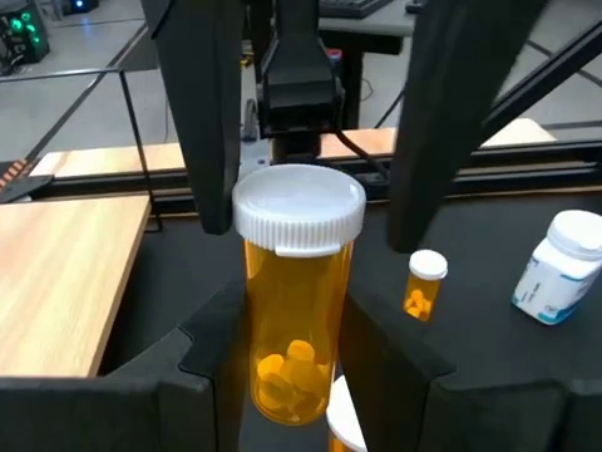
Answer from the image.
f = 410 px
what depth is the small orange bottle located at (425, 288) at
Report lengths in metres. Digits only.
0.309
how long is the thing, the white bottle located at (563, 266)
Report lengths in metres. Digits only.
0.091
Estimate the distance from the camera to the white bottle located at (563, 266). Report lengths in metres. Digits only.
0.293
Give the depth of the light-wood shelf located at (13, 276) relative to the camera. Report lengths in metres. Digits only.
0.352
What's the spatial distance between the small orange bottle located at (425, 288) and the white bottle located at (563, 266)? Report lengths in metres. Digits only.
0.097
